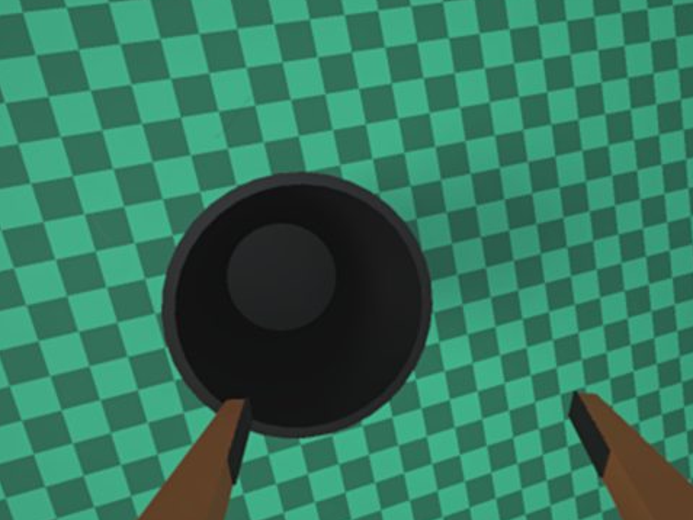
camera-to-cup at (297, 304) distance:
21 cm
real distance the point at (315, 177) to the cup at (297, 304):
9 cm
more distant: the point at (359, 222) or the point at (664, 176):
the point at (664, 176)
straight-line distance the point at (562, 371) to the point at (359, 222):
14 cm
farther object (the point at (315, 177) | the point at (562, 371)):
the point at (562, 371)
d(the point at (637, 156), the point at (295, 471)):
21 cm
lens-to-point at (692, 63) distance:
24 cm
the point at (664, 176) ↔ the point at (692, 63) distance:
5 cm
